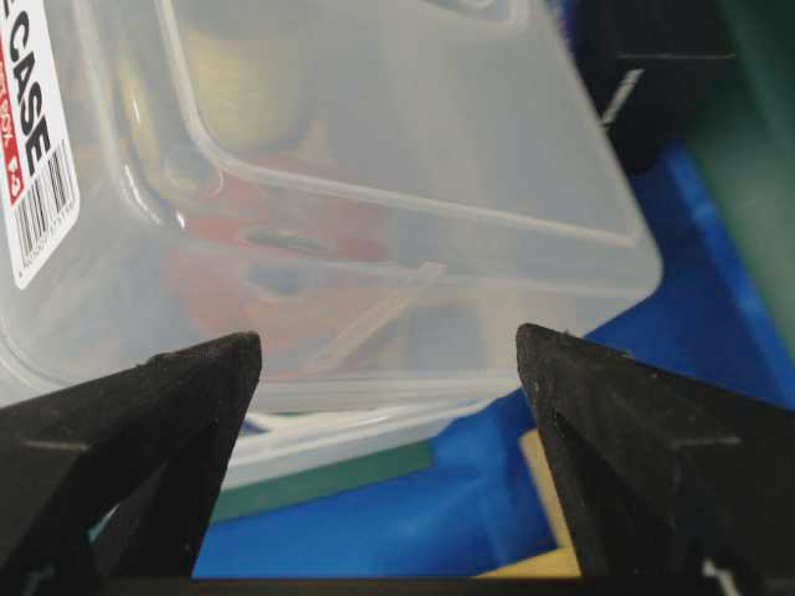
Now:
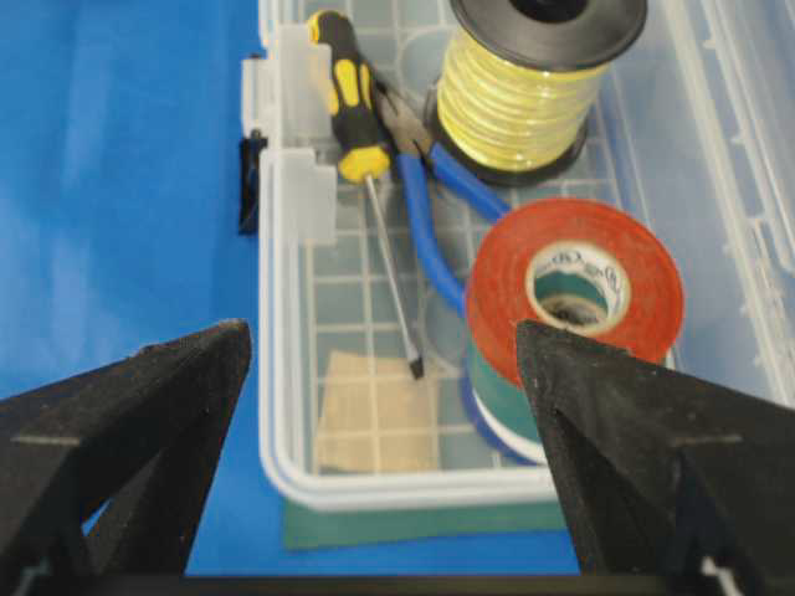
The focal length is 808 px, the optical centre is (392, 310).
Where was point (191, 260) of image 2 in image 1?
out of view
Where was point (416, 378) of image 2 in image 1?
hidden
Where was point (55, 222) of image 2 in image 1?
out of view
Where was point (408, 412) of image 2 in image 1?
hidden
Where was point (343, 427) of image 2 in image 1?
hidden
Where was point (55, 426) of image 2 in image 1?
on the gripper
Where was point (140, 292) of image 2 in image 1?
out of view
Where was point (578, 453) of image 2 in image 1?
on the gripper
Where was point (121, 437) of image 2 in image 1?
on the gripper
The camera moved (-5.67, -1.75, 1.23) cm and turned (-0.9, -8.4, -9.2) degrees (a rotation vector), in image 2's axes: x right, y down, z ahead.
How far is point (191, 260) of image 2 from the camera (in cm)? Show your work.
In image 1: out of view, so can't triangulate
Depth by eye ~ 36.3 cm
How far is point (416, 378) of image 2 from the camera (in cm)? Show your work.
In image 1: hidden, so can't triangulate
Depth by eye ~ 34.4 cm
